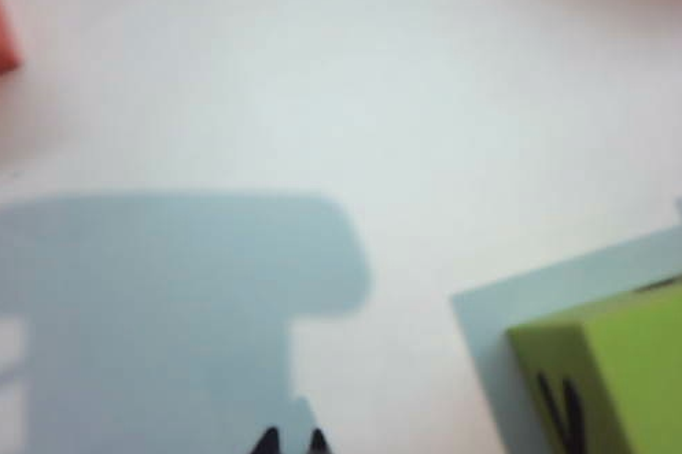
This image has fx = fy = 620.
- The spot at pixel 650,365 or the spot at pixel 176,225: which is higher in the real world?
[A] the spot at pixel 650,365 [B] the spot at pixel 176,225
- [A] the spot at pixel 650,365
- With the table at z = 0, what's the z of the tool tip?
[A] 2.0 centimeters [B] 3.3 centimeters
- [B] 3.3 centimeters
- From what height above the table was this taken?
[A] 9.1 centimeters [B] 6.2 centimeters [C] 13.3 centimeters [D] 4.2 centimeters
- [C] 13.3 centimeters
